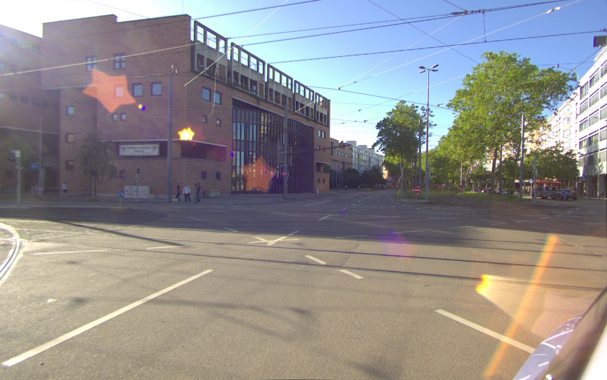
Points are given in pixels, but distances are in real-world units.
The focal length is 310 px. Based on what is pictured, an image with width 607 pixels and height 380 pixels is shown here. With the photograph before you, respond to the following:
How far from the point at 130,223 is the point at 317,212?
8795 mm

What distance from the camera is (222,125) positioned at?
133 ft

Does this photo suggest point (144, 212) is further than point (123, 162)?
No

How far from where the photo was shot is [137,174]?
3692 cm

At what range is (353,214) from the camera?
52.7ft

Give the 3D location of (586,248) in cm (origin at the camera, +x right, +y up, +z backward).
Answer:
(737, -153, -806)

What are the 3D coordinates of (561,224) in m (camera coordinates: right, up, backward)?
(11.04, -1.53, -13.20)

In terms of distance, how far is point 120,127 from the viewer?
3744cm

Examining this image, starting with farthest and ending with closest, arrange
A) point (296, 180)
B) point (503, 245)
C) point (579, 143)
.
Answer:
point (579, 143)
point (296, 180)
point (503, 245)

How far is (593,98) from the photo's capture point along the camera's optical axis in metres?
54.9

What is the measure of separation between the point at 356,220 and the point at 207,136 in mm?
29310

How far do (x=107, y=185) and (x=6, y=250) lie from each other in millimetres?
35299

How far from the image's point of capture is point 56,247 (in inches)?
285

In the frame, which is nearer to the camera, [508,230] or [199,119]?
[508,230]

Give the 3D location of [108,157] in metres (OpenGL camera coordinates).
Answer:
(-19.43, 2.79, -32.03)

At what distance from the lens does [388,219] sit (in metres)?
14.0

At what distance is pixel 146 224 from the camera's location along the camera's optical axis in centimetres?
1131

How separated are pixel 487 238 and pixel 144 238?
381 inches

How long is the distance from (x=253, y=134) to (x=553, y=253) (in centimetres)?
4009

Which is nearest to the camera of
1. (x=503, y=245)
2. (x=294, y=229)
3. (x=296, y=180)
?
(x=503, y=245)

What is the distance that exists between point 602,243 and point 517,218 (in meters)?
7.19

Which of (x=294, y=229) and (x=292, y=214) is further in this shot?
(x=292, y=214)

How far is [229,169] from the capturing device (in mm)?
41860
